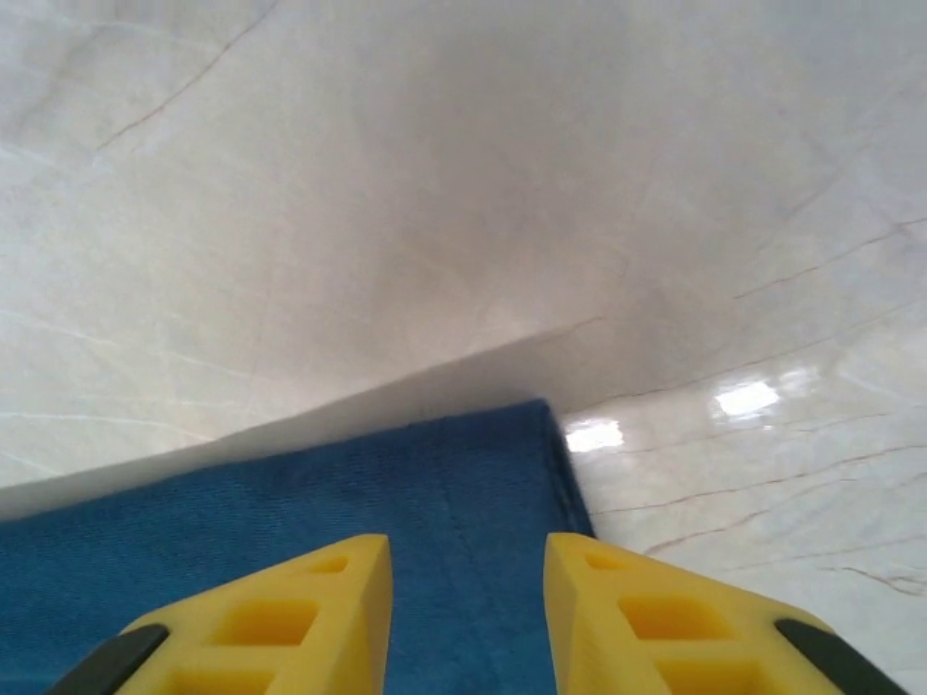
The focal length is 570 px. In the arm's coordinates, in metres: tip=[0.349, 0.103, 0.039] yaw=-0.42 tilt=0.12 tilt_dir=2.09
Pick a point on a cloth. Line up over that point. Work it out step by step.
Cloth: pixel (362, 493)
Going straight down, the gripper lands at: (476, 476)
Error right in the image ≈ -0.024 m
Error up in the image ≈ -0.005 m
Image right, in the arm's axes = (cos(yaw), sin(yaw)) = (cos(-0.42), sin(-0.42)) = (0.913, -0.408)
Image up, in the arm's axes = (-sin(yaw), cos(yaw)) = (0.408, 0.913)
Move = error right × image right + error up × image up = -0.024 × (0.913, -0.408) + (-0.005) × (0.408, 0.913) = (-0.024, 0.005) m
Target = tip + move = (0.349, 0.103) + (-0.024, 0.005) = (0.325, 0.108) m
Distance to move = √((-0.024)² + 0.005²) = 0.025 m
Lined up before moving (within 0.02 m)? 0.025 ≥ 0.02, so no
